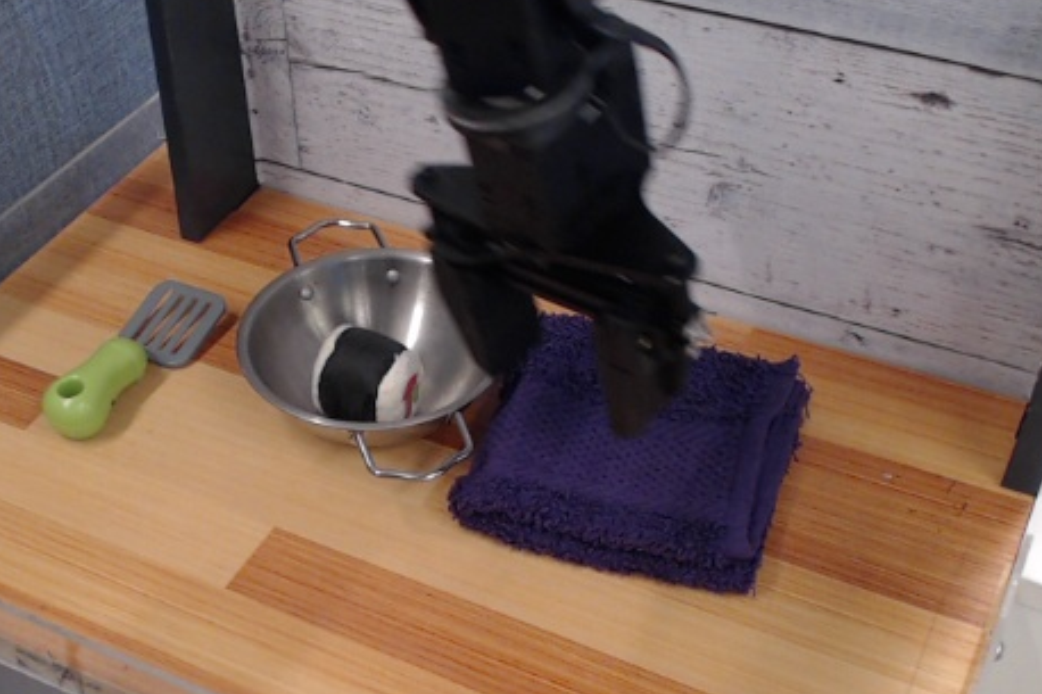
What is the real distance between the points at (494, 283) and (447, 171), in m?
0.04
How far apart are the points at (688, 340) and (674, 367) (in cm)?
3.6
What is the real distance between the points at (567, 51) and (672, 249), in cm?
5.9
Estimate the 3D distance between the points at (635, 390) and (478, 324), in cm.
6.5
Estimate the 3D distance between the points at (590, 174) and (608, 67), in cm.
2.9
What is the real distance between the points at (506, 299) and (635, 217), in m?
0.07
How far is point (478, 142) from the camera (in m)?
0.37
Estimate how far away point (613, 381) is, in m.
0.40
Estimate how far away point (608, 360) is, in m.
0.40
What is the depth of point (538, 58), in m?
0.34
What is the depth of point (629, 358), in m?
0.39
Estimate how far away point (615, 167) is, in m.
0.39
